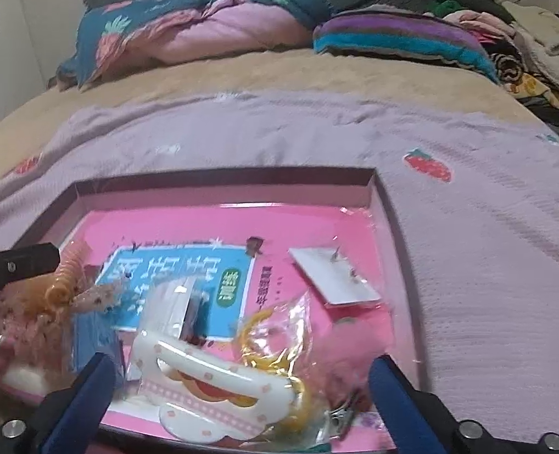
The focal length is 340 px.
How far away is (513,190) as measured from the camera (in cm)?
30.7

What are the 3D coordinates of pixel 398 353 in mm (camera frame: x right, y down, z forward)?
(68, 68, 171)

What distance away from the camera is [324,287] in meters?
0.20

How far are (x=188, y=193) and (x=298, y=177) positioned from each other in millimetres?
104

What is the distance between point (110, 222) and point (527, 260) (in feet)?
1.26

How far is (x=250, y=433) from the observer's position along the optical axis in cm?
11.9

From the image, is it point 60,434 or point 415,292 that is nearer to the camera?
point 60,434

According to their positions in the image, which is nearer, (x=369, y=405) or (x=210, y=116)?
(x=369, y=405)

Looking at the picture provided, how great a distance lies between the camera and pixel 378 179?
0.889 feet

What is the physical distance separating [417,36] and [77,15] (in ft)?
7.60

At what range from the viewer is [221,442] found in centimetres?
11.6

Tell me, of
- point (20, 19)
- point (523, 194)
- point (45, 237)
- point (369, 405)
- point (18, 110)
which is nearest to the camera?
point (369, 405)

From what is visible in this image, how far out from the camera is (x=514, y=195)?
0.30 m

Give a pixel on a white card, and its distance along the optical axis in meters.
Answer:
(336, 275), 0.214 meters

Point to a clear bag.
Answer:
(273,341)

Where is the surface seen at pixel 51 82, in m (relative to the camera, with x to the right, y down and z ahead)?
(-1.687, -1.188, 1.982)

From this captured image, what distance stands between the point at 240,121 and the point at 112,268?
0.972 ft

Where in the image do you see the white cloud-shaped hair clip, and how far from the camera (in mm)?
[212, 391], 128 mm

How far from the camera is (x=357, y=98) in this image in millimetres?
539

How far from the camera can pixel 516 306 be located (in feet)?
0.63
